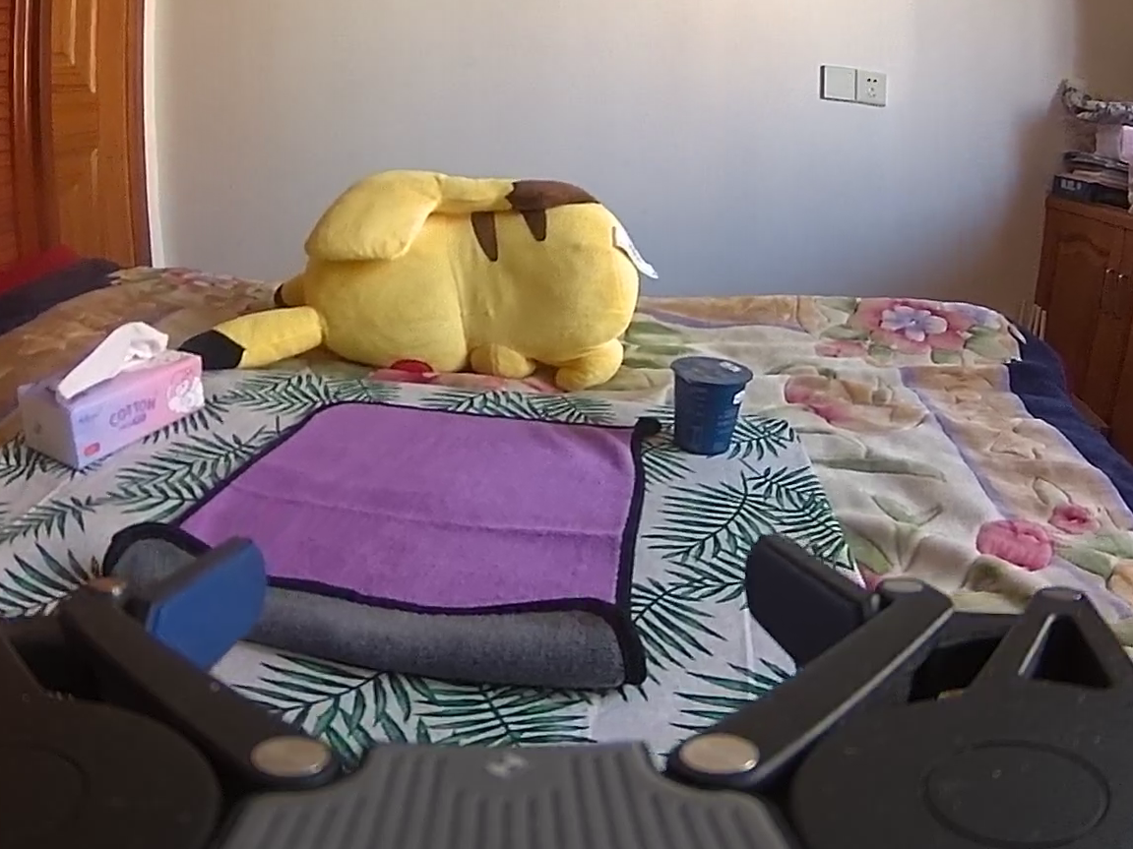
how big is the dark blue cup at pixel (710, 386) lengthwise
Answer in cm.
Best guess, 8.0 centimeters.

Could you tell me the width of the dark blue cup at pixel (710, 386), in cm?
About 5.3 centimeters.

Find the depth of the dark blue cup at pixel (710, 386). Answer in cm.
That's 55.5 centimeters.

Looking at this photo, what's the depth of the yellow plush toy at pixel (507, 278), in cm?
Close to 77.8 centimeters.

